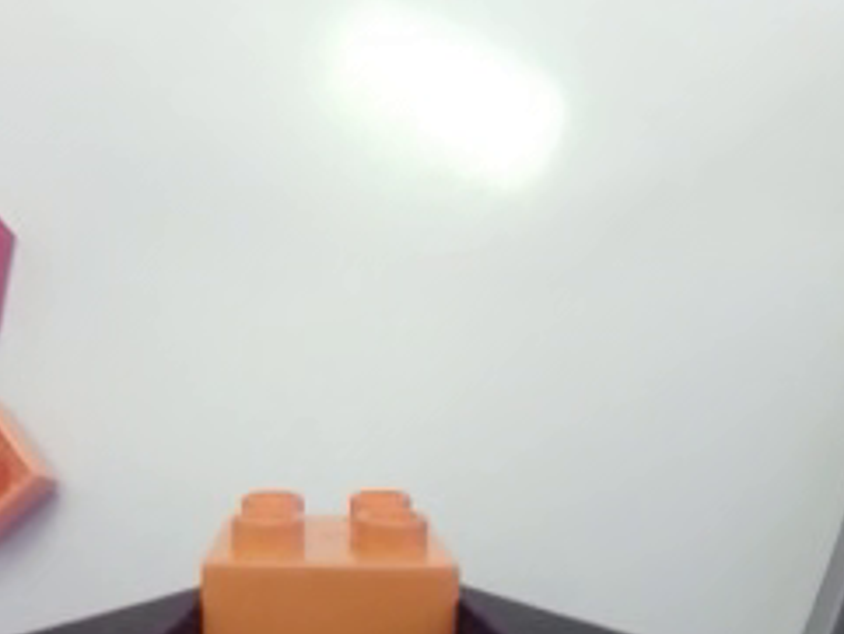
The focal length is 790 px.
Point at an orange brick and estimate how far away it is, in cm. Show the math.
Pixel: (334, 590)
Endpoints: (201, 597), (457, 597)
Size in pixels = 457 - 201 = 256 px
Real size ≈ 3.2 cm
Depth = focal length * real size / size in pixels = 790 * 3.2 / 256 = 9.9 cm
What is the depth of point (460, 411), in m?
0.223
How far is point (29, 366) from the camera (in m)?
0.225
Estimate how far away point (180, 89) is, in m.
0.246
